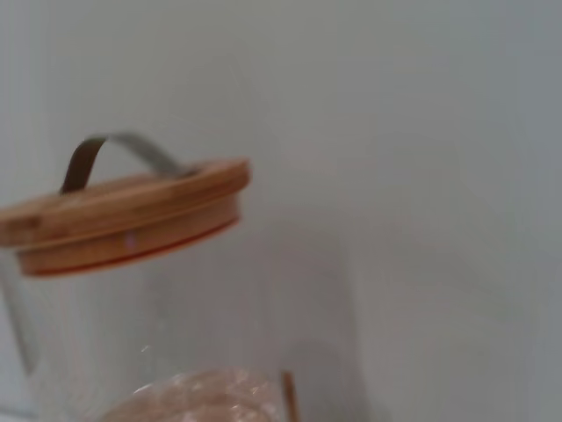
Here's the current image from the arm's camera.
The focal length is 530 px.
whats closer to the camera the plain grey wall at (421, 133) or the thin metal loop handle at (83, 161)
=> The thin metal loop handle
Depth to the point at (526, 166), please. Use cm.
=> 38.6 centimetres
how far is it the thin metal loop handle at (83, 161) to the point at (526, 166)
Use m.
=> 0.299 metres
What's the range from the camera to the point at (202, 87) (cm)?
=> 42.6 centimetres
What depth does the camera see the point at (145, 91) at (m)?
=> 0.455 metres
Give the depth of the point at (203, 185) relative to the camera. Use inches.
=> 10.2 inches
